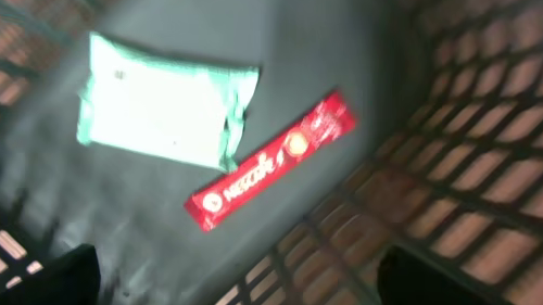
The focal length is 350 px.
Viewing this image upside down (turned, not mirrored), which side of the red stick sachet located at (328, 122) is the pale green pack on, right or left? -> right
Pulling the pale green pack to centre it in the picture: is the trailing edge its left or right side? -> left
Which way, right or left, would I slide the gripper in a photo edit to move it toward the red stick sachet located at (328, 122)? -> right
